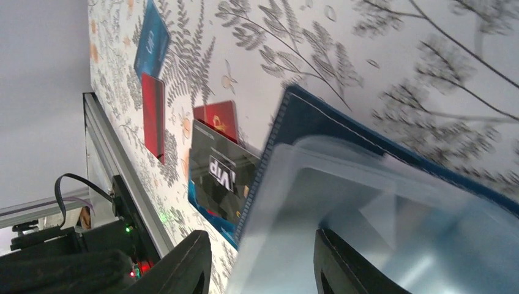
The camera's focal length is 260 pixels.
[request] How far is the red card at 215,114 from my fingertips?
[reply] About 112 millimeters.
